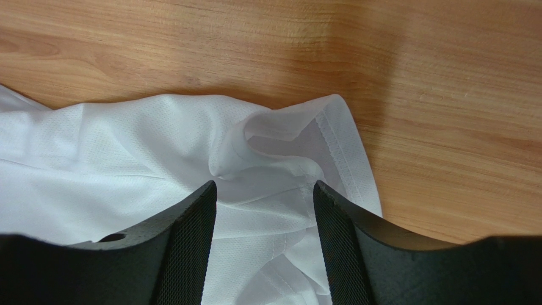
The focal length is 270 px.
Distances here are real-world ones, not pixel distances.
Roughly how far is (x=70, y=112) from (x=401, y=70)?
0.19m

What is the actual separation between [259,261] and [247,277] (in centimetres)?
1.7

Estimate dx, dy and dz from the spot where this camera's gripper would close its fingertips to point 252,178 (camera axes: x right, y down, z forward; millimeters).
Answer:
(-8, -2, 6)

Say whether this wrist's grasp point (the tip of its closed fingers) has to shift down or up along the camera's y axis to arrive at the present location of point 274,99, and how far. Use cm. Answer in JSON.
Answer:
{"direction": "up", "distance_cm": 4.5}

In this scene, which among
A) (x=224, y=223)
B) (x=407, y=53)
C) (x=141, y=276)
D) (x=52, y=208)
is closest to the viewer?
(x=141, y=276)

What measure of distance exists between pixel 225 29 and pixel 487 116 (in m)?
0.13

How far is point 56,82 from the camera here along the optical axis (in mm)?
167

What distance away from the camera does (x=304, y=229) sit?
0.17m

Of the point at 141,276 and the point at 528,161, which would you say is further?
the point at 528,161

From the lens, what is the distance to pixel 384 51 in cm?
12.3

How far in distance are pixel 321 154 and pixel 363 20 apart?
0.07 m

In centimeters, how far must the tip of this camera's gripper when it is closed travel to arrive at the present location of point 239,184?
1.8

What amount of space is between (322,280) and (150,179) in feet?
0.44

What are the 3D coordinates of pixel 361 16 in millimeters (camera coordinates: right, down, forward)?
(41, -59, 118)

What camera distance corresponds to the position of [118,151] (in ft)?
0.54

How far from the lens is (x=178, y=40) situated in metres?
0.14

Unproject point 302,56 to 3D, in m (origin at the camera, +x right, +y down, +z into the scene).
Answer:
(0.017, -0.046, 0.132)

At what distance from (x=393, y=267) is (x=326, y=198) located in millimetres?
63

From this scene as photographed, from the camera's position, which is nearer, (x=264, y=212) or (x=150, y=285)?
(x=150, y=285)

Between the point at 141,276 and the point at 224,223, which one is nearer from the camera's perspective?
the point at 141,276

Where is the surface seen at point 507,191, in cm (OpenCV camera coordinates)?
(12.9, 2.1, 14.5)

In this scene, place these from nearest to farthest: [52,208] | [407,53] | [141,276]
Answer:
[141,276], [407,53], [52,208]

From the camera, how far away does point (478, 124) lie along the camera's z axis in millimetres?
131

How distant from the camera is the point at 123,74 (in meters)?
0.15

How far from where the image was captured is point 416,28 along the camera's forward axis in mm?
117

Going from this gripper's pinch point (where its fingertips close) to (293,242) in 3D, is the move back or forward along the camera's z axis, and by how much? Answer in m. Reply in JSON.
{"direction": "forward", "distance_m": 0.025}

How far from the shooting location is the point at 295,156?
0.482 ft
